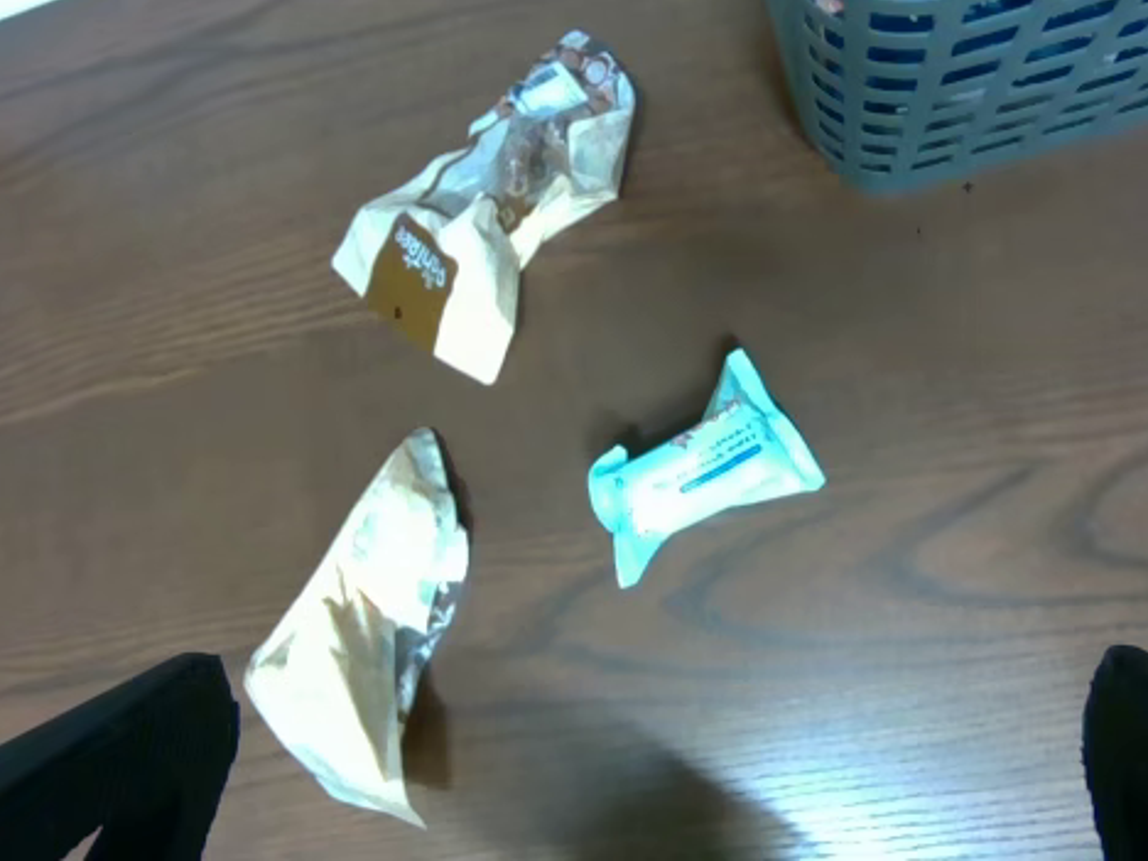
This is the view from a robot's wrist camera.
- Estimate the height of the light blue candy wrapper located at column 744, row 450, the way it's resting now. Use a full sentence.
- As it sits, the light blue candy wrapper located at column 744, row 450 is 49 millimeters tall.
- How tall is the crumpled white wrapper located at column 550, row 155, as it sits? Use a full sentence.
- The crumpled white wrapper located at column 550, row 155 stands 54 millimeters high.
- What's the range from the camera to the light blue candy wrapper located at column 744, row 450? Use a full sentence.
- The light blue candy wrapper located at column 744, row 450 appears at a camera distance of 416 millimeters.
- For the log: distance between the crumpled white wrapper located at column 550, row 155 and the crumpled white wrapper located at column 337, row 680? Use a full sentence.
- Going straight from the crumpled white wrapper located at column 550, row 155 to the crumpled white wrapper located at column 337, row 680 covers 322 millimeters.
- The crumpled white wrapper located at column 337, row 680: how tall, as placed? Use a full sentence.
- The crumpled white wrapper located at column 337, row 680 rises 61 millimeters from the tabletop.
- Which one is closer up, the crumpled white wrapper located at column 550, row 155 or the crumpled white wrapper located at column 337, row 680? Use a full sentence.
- Of the crumpled white wrapper located at column 550, row 155 and the crumpled white wrapper located at column 337, row 680, the shallower in depth is the crumpled white wrapper located at column 337, row 680.
